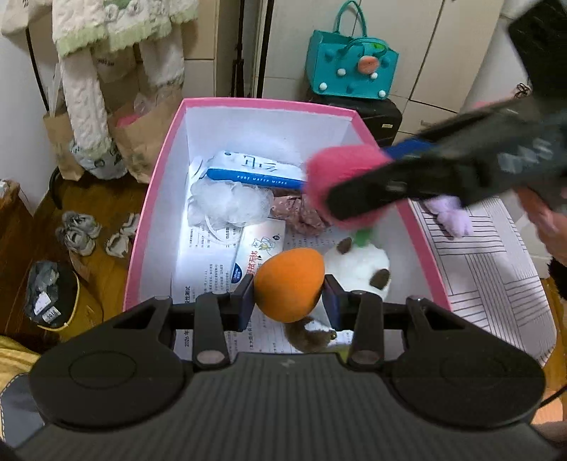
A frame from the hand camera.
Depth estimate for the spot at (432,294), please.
16.8 cm.
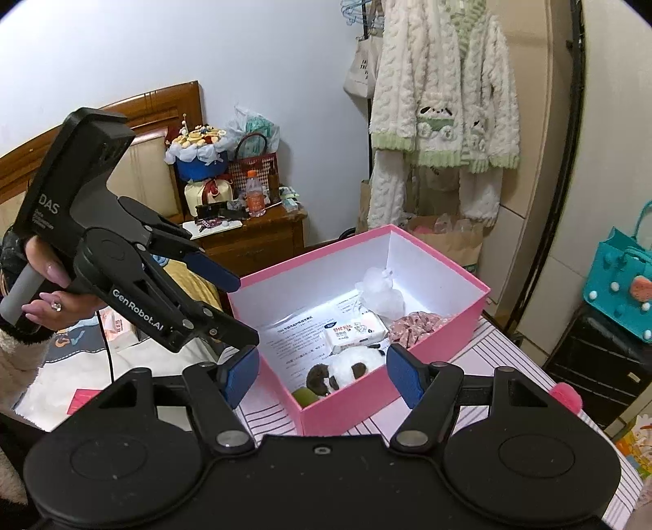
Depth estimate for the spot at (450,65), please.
67.0 cm.
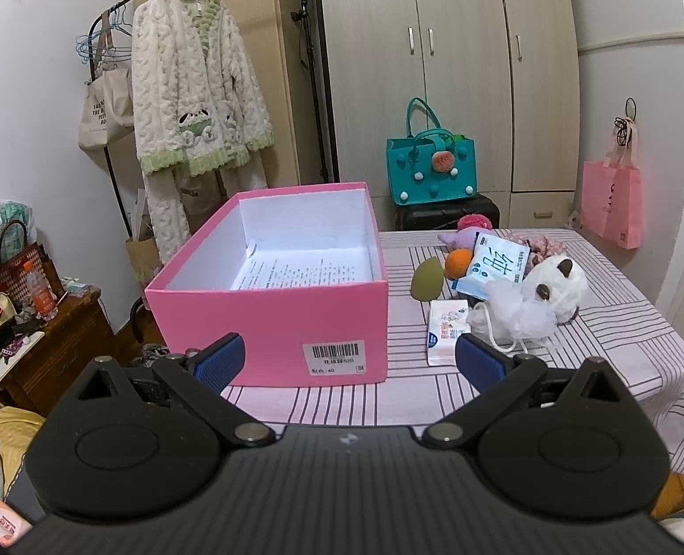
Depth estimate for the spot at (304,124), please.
127.3 cm.
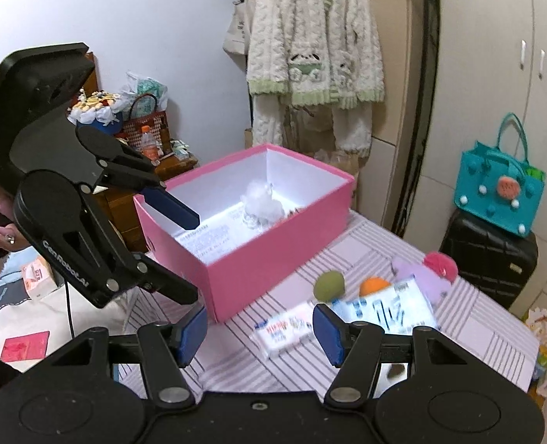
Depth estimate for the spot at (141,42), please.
106.6 cm.
